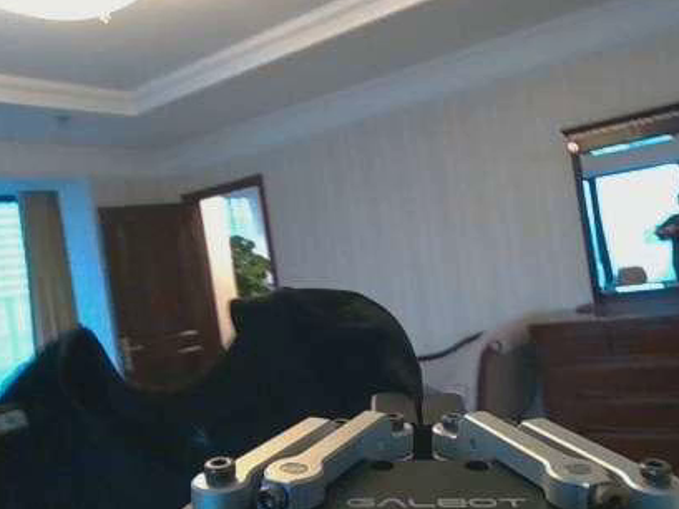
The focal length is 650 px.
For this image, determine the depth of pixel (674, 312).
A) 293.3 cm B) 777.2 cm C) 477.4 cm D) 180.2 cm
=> A) 293.3 cm
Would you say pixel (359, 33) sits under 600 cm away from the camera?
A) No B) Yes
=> B) Yes
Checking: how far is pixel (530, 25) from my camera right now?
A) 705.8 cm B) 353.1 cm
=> B) 353.1 cm
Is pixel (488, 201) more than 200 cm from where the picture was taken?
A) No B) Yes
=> B) Yes
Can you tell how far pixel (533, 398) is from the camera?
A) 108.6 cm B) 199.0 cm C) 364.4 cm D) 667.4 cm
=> C) 364.4 cm
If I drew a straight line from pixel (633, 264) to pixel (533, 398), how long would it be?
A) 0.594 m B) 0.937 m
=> B) 0.937 m
